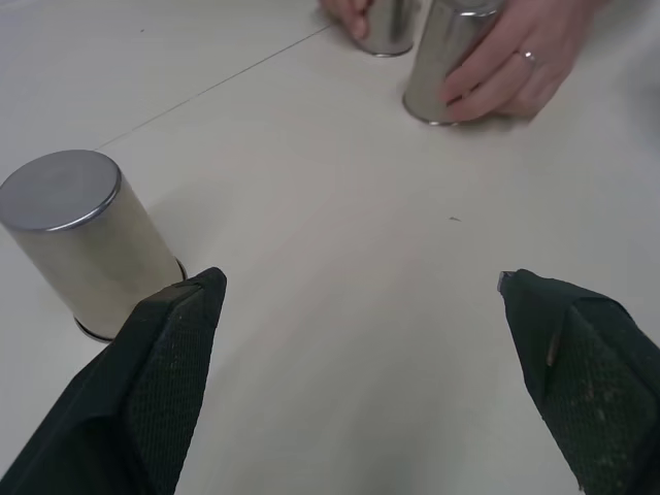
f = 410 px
the point at (376, 287) depth: 22.4 cm
the point at (107, 396) depth: 5.6 cm
the point at (90, 277) depth: 17.6 cm
the point at (535, 74) depth: 27.8 cm
the point at (569, 315) depth: 7.0 cm
the point at (595, 376) depth: 6.4 cm
camera range to the point at (144, 302): 7.5 cm
